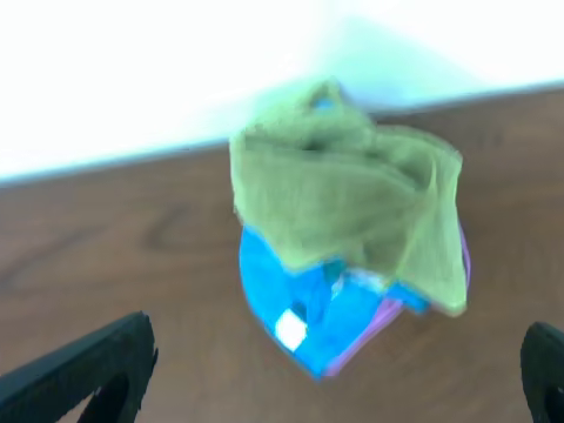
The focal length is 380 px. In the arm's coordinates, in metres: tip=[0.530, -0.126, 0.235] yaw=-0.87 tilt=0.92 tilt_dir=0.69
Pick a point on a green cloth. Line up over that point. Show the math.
Green cloth: pixel (346, 181)
Spot straight below the gripper: (332, 394)
Gap right in the picture ~ 0.007 m
Gap up in the picture ~ 0.109 m
Picture right, in the arm's axes = (cos(yaw), sin(yaw)) = (cos(-0.87), sin(-0.87)) = (0.645, -0.764)
Picture up, in the arm's axes = (-sin(yaw), cos(yaw)) = (0.764, 0.645)
Move = gap right * picture right + gap up * picture up = 0.007 * (0.645, -0.764) + 0.109 * (0.764, 0.645) = (0.088, 0.065) m
Goal = tip + move = (0.530, -0.126) + (0.088, 0.065) = (0.618, -0.061) m
Distance to move = sqrt(0.088**2 + 0.065**2) = 0.109 m
Lined up already (within 0.02 m)? 0.109 >= 0.02, so no
